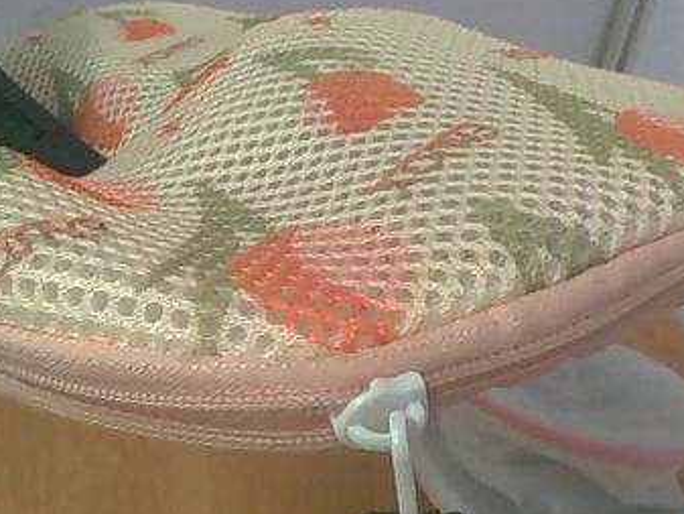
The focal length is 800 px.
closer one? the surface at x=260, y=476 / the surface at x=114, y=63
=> the surface at x=114, y=63
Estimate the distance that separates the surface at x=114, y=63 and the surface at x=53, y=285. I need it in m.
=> 0.107 metres
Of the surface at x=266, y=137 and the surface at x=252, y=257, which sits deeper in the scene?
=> the surface at x=266, y=137
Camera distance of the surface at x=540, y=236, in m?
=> 0.117 metres
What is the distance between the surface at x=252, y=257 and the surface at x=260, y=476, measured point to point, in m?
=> 0.378 metres
